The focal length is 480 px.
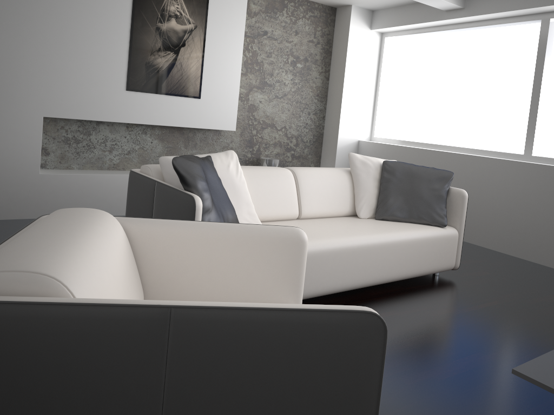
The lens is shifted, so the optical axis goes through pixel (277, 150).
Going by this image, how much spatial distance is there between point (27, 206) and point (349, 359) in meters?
3.76

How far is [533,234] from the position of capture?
4225 millimetres

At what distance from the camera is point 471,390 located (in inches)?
77.9

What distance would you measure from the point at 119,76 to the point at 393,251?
9.34 ft

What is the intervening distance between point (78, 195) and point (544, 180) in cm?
411

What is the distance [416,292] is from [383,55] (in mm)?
3677

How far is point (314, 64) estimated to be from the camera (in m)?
5.89

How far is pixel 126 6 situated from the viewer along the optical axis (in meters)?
4.29

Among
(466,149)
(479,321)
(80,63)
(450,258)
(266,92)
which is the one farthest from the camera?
(266,92)

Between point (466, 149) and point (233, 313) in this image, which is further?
point (466, 149)

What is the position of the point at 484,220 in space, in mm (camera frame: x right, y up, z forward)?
(2010, -677, 4614)

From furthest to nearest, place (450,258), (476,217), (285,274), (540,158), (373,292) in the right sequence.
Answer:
(476,217) → (540,158) → (450,258) → (373,292) → (285,274)

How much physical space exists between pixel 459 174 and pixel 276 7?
2733 millimetres

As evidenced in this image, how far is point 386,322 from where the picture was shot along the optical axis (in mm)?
2596

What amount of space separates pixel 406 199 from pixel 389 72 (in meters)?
3.09

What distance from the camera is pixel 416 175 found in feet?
11.9

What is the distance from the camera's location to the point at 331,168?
364cm

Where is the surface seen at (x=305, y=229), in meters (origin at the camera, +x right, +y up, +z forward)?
(0.18, -0.49, 2.95)

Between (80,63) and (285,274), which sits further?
(80,63)

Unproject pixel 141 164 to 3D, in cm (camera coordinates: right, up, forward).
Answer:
(-137, -14, 481)

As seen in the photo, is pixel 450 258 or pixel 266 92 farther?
pixel 266 92

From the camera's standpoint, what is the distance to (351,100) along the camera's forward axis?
593cm

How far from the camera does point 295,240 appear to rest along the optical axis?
1.70 metres
